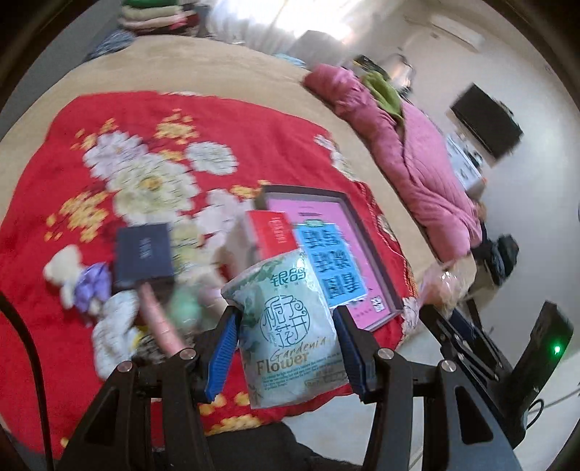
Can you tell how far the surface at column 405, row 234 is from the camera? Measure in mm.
~629 mm

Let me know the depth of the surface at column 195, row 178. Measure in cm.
~36.3 cm

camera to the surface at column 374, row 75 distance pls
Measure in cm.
~84.4 cm

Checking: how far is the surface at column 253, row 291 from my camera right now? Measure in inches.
~4.4 in

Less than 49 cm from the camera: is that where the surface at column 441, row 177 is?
no

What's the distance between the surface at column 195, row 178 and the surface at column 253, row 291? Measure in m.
~0.332 m

